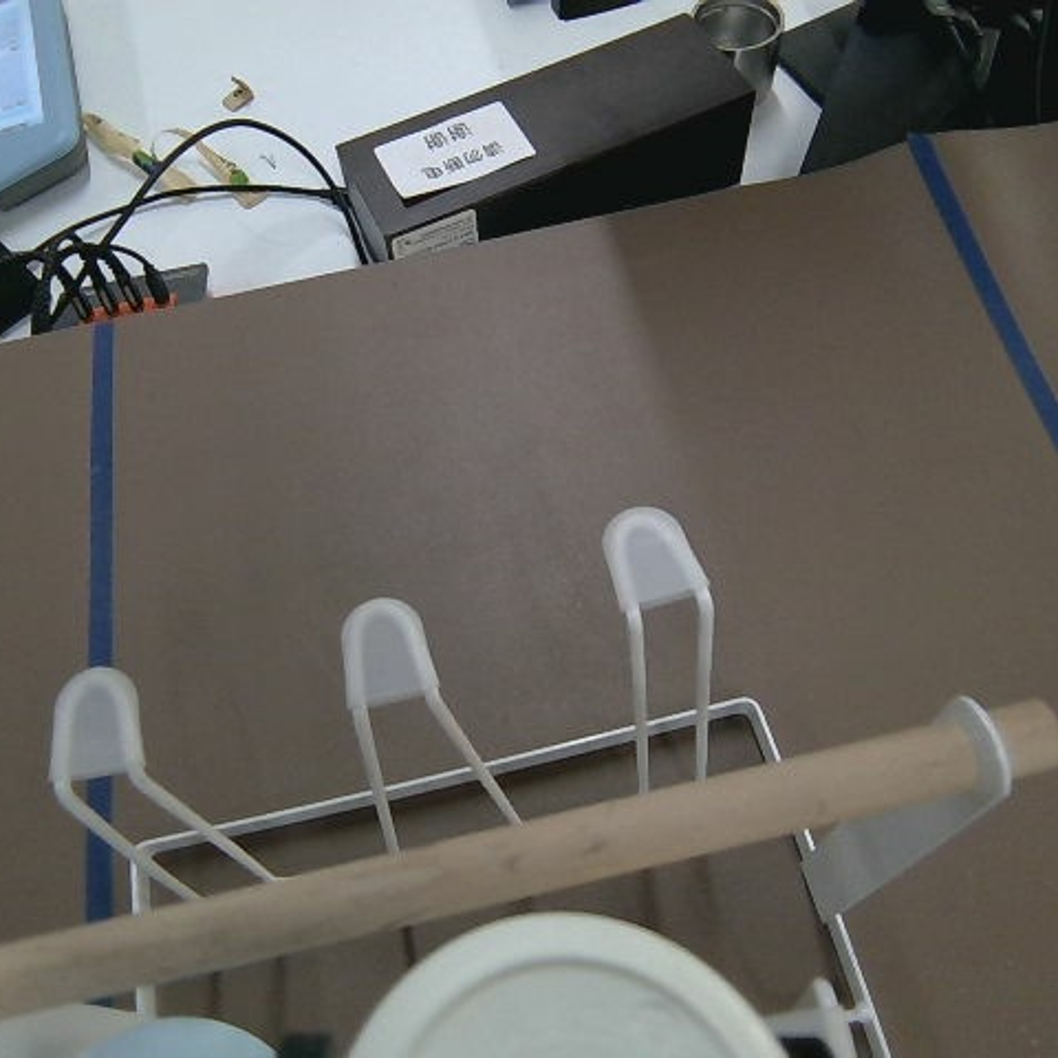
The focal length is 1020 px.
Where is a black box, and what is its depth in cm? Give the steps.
Position in the image: (633, 122)
Endpoints: (365, 229), (748, 83)
Span in pixels = √((748 - 365)² + (229 - 83)²) = 410 px
Actual span ≈ 23.0 cm
Distance from the camera = focal length × actual span / span in pixels = 1020 × 23.0 / 410 = 57.2 cm
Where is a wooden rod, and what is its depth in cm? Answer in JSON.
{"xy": [580, 847], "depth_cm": 18.9}
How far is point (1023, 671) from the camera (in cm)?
37.0
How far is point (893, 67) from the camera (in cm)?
60.2
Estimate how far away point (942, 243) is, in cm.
46.1
